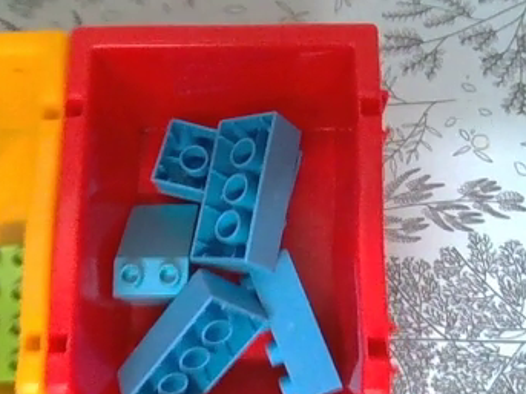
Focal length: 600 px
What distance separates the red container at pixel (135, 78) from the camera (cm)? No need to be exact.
25 centimeters.
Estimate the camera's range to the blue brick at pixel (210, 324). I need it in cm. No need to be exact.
24 centimeters.
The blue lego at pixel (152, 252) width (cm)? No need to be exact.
3 centimeters.
